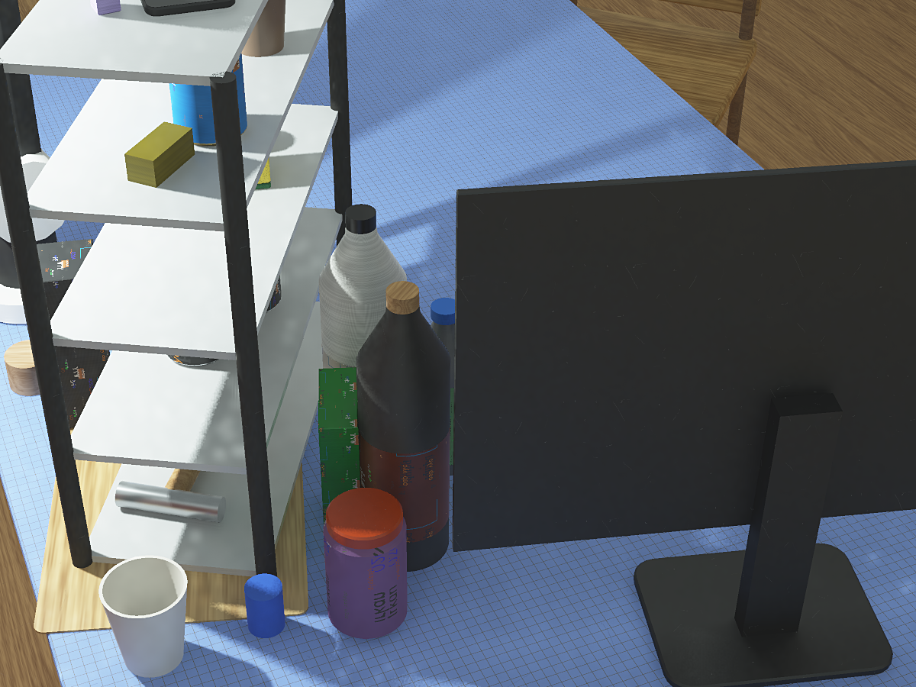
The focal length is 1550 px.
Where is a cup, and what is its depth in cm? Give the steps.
Location: (145, 595)
Edge pixels: (132, 558), (174, 668)
Size in the image = √((174 − 132)² + (668 − 558)²) = 118 px
Actual size ≈ 10.9 cm
Depth = focal length × actual size / size in the image = 1550 × 10.9 / 118 = 143.2 cm
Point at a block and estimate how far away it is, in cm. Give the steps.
Location: (159, 154)
Edge pixels: (128, 180), (191, 128)
Size in the image = √((191 − 128)² + (180 − 128)²) = 82 px
Actual size ≈ 7.3 cm
Depth = focal length × actual size / size in the image = 1550 × 7.3 / 82 = 138.0 cm
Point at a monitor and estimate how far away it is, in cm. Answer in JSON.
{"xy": [696, 395], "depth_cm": 131.7}
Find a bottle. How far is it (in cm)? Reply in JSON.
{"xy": [408, 421], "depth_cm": 143.3}
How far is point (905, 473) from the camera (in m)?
1.41
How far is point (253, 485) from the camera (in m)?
1.45
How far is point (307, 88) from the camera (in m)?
2.38
